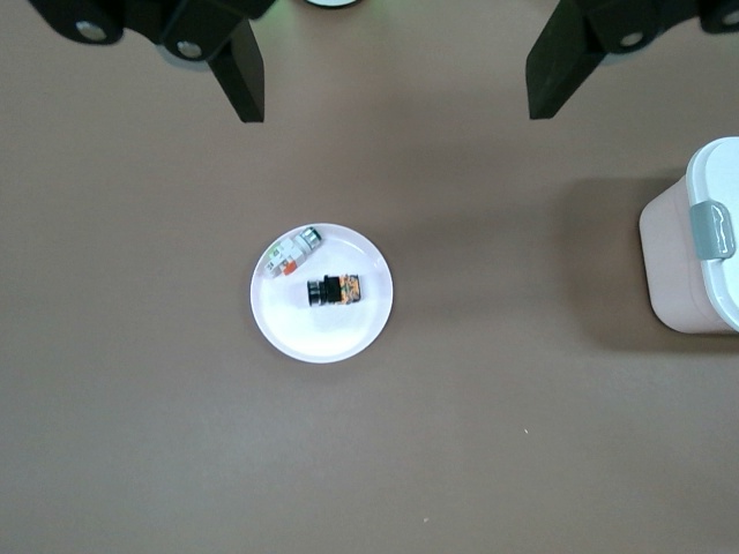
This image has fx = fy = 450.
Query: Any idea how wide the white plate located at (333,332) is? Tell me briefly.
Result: Best guess: 18.7 cm.
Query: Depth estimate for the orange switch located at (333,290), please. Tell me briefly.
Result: 57.5 cm from the camera.
